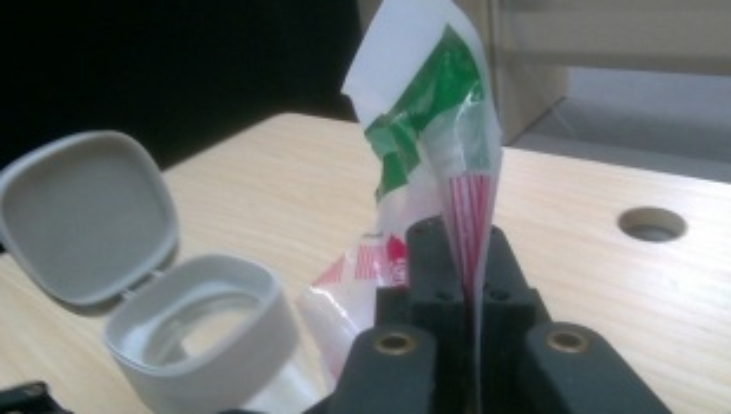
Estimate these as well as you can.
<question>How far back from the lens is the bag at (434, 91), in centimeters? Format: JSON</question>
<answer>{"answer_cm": 11.0}</answer>
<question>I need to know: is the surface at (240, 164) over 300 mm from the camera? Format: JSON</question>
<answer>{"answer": true}</answer>
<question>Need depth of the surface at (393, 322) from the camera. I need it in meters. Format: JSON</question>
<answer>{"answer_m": 0.083}</answer>
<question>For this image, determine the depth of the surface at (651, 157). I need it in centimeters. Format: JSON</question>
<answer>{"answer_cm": 173.6}</answer>
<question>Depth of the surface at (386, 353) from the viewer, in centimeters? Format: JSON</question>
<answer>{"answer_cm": 6.7}</answer>
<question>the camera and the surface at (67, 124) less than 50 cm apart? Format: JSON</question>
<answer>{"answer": false}</answer>
